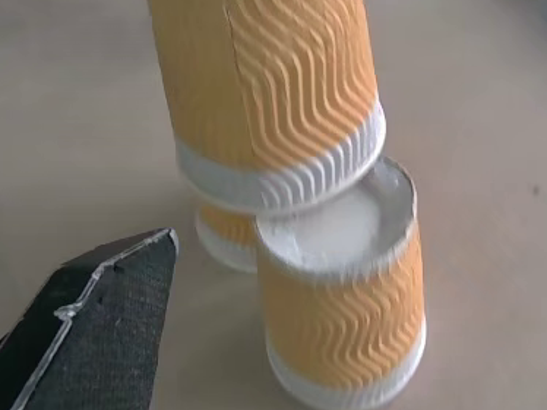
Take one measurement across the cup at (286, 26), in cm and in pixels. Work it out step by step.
Physical span ≈ 6.1 cm
Opposite edges: (158, 51), (364, 11)
Span in pixels = √((364 − 158)² + (51 − 11)²) = 210 px
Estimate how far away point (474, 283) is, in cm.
26.5
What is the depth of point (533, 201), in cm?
29.3
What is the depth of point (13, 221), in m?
0.30
